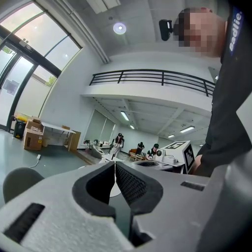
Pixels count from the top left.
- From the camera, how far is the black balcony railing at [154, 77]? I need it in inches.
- 87.1 inches
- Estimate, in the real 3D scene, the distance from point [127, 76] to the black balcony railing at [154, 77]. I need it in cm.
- 98.8 centimeters
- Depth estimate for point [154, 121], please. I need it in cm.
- 421.6 centimeters
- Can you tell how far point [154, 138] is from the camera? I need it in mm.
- 5746 millimeters
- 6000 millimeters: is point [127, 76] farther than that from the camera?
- no
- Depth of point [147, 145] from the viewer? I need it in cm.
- 572.1 centimeters
